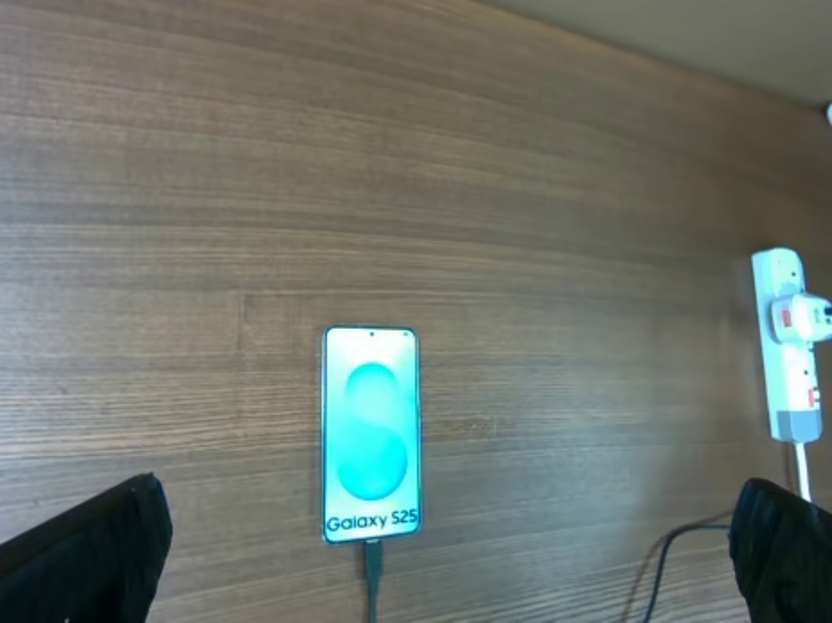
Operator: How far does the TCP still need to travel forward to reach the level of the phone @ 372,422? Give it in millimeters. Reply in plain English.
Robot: The fingertips would draw level with the phone @ 372,422 after a forward move of 259 mm.
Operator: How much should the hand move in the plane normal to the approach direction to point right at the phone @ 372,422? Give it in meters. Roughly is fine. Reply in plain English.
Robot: To center the phone @ 372,422 on the tool axis, the gripper moves 0.06 m left and 0.18 m down.
